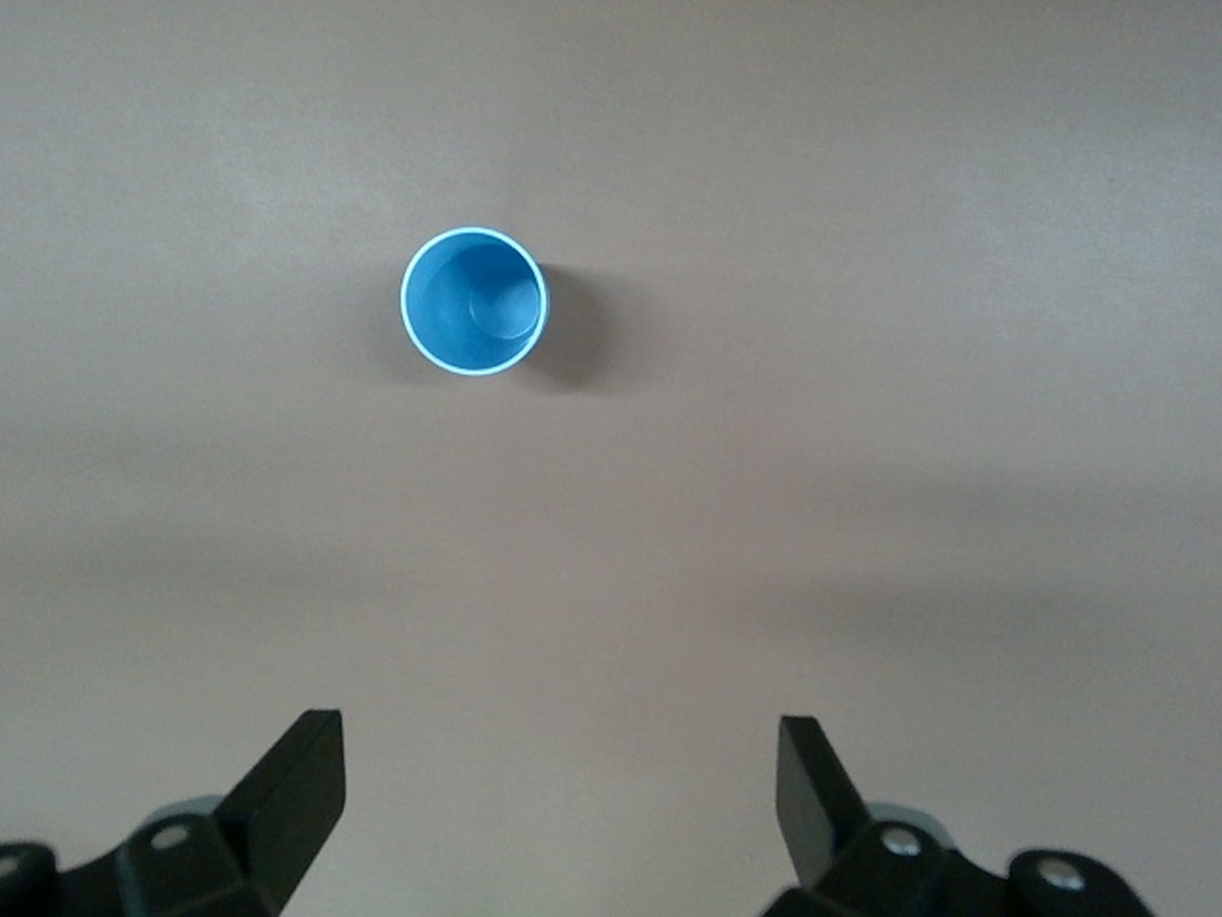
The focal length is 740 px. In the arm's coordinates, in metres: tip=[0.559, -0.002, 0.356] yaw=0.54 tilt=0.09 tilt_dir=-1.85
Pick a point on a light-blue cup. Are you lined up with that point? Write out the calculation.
Light-blue cup: pixel (472, 285)
Spot straight below the gripper: (628, 457)
Offset right in the image: about -0.103 m
Offset up in the image: about 0.116 m
Image right, in the arm's axes = (cos(yaw), sin(yaw)) = (cos(0.54), sin(0.54)) = (0.858, 0.514)
Image up, in the arm's axes = (-sin(yaw), cos(yaw)) = (-0.514, 0.858)
Move = offset right * image right + offset up * image up = -0.103 * (0.858, 0.514) + 0.116 * (-0.514, 0.858) = (-0.148, 0.047) m
Goal = tip + move = (0.559, -0.002) + (-0.148, 0.047) = (0.411, 0.045) m
Distance to move = sqrt((-0.148)^2 + 0.047^2) = 0.155 m
Lined up (within 0.02 m)? 0.155 >= 0.02, so no
